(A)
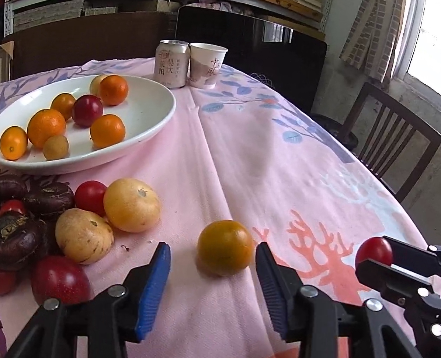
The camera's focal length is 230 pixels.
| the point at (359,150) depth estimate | 1.19 meters |
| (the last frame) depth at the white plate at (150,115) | 0.28 meters |
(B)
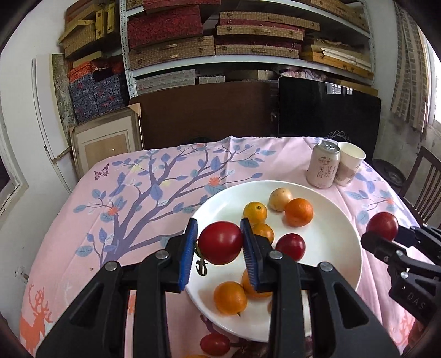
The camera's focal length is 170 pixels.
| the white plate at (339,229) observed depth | 0.21 meters |
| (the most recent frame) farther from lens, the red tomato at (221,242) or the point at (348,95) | the point at (348,95) |
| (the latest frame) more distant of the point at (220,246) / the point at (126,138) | the point at (126,138) |
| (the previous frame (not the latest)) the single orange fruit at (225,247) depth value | 0.13 meters |
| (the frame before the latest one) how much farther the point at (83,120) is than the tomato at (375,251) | 0.11 meters |
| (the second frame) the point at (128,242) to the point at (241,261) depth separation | 0.04 meters |
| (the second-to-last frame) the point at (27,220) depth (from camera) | 0.10 meters |
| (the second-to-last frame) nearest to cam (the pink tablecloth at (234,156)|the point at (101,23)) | the pink tablecloth at (234,156) |
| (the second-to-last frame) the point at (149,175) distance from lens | 0.21 meters |
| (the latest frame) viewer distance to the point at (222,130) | 1.04 meters |
